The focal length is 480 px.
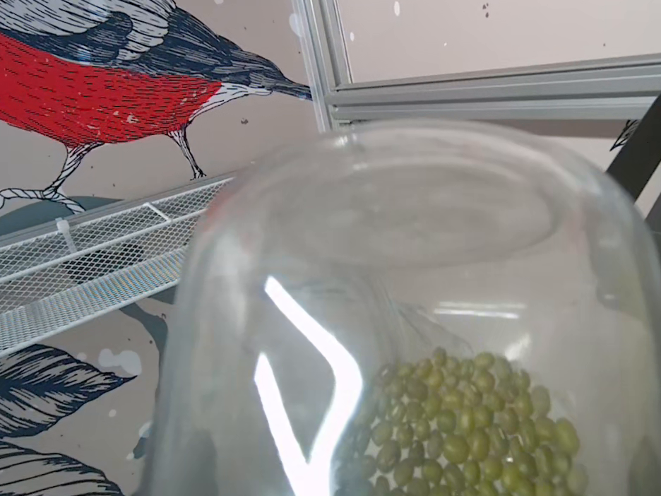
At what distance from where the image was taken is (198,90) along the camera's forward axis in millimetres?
536

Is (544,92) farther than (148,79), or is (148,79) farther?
(148,79)

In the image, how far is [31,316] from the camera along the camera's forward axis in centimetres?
42.7

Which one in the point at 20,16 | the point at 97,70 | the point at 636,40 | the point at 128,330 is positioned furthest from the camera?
the point at 128,330

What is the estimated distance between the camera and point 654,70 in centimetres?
25.6

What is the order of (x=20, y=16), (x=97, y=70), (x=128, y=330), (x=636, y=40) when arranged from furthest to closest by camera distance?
(x=128, y=330) → (x=97, y=70) → (x=20, y=16) → (x=636, y=40)

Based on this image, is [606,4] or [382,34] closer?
[606,4]

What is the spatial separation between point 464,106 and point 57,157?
37.7 centimetres

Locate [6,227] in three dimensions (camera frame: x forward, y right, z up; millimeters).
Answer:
(480, -277, 20)

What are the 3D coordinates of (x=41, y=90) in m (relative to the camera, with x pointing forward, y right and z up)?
(0.472, -0.253, 0.134)

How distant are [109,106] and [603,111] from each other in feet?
1.474

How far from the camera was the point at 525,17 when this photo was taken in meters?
0.367

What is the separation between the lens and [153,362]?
22.31 inches

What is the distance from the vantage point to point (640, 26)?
297mm

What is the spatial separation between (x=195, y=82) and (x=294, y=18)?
139 mm

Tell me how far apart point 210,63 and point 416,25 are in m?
0.227

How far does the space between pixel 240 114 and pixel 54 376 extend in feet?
0.985

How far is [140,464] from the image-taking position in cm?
57.7

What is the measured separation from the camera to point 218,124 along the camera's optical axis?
0.554 m

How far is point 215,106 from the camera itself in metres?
0.549

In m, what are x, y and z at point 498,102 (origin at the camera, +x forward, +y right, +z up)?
(0.373, 0.142, 0.114)

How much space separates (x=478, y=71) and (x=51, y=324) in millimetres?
390
